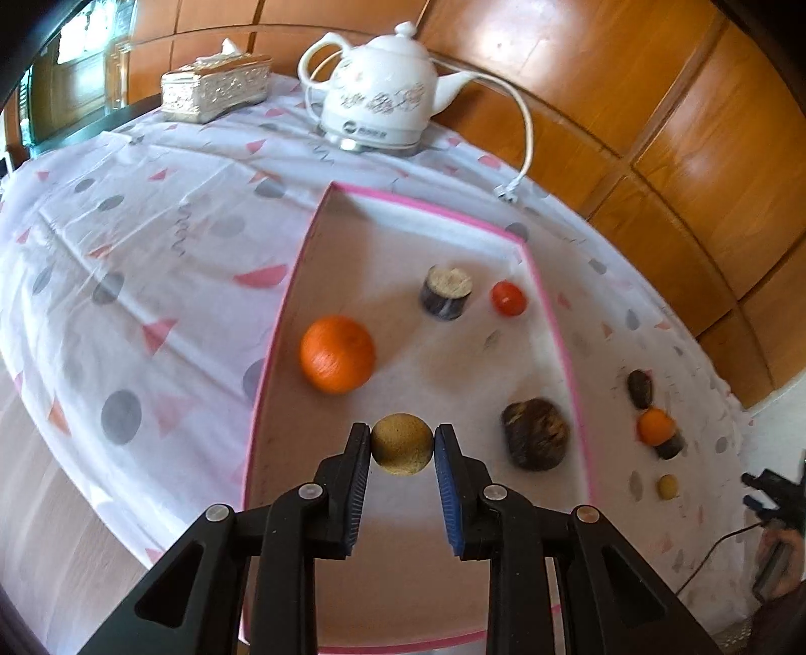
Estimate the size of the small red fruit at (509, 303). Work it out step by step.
Actual size ≈ 3.1 cm
Endpoints: (499, 281), (516, 316)
Size in the image = √((516 − 499)² + (316 − 281)²) = 39 px
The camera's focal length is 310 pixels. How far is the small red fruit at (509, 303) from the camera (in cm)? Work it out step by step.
Distance = focal length × actual size ÷ size in the image = 310 × 3.1 ÷ 39 = 24.6 cm
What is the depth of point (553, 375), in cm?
20.8
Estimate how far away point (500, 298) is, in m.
0.230
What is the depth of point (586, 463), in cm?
16.1
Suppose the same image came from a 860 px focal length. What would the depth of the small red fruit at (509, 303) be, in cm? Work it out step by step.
Distance = focal length × actual size ÷ size in the image = 860 × 3.1 ÷ 39 = 68.4 cm
